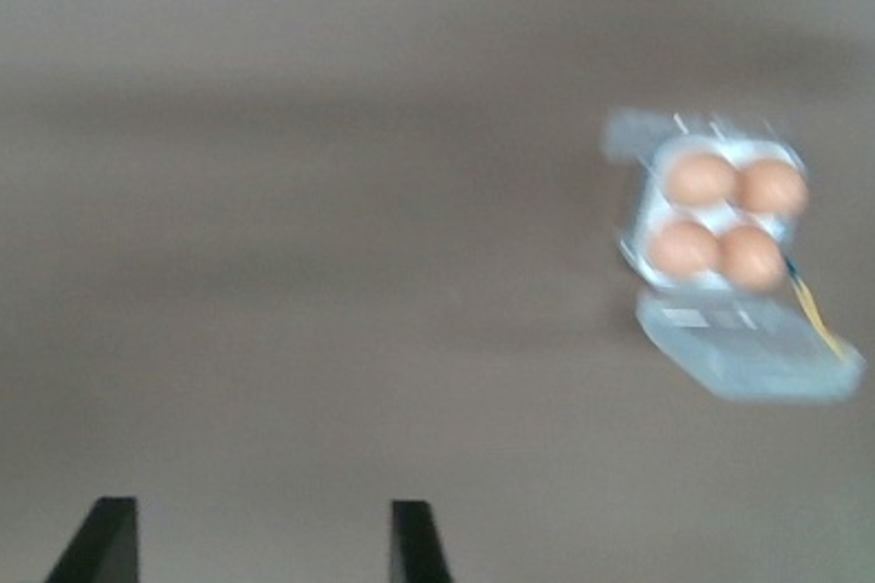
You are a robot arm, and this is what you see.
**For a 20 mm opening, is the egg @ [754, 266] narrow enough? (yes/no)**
No

